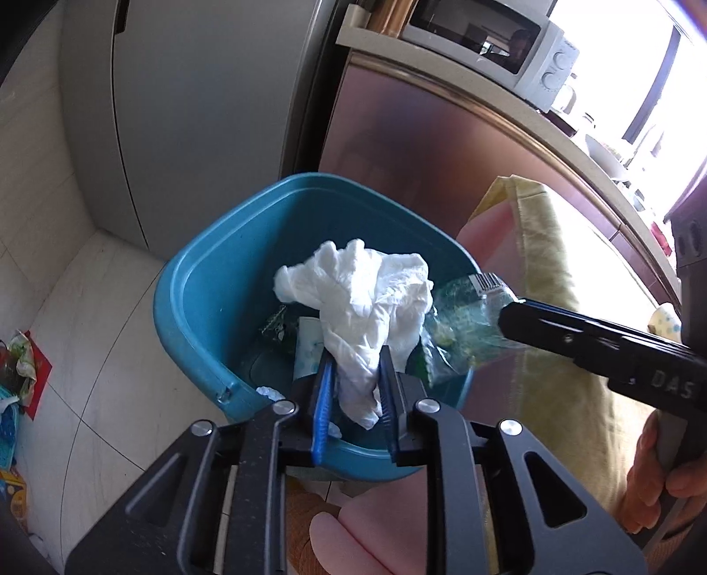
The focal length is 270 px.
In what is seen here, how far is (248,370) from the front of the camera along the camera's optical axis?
0.908 ft

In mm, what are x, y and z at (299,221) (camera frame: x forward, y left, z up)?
(239, 51, 59)

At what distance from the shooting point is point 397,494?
0.207 metres

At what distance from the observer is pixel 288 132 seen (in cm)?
40.4

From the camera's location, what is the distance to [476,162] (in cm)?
44.3

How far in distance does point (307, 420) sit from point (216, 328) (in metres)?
0.164

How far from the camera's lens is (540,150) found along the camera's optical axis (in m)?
0.377

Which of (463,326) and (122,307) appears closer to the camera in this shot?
(463,326)

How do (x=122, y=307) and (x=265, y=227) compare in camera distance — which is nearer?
(x=265, y=227)

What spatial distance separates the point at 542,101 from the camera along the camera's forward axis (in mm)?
435

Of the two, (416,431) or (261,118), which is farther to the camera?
(261,118)

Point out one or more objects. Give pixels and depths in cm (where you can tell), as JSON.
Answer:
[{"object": "white toaster oven", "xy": [494, 40]}, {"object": "tall grey fridge", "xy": [185, 110], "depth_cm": 36.9}, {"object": "stone-topped counter", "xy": [522, 119], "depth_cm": 34.5}, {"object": "floor", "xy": [102, 354]}, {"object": "teal bin", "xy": [199, 319], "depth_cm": 16.5}]

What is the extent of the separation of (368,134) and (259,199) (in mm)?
367

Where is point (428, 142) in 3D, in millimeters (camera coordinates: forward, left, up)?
(443, -134, 265)

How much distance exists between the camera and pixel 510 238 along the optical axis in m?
0.286

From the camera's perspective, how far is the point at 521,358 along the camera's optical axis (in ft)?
0.488

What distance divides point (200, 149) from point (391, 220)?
46.2 cm

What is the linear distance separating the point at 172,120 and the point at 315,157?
33.2 centimetres
